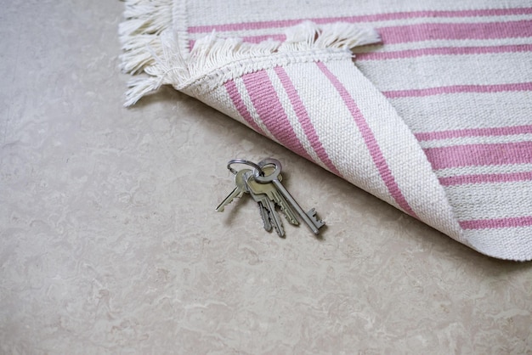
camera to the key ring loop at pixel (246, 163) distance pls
695 millimeters

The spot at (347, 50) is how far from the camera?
749 millimeters

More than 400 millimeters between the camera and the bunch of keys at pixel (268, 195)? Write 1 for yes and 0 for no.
1

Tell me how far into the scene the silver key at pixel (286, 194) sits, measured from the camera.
700 millimeters

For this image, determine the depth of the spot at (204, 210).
704 millimeters

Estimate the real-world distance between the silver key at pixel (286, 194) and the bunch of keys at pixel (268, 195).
16 millimeters

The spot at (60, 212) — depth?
705 millimeters

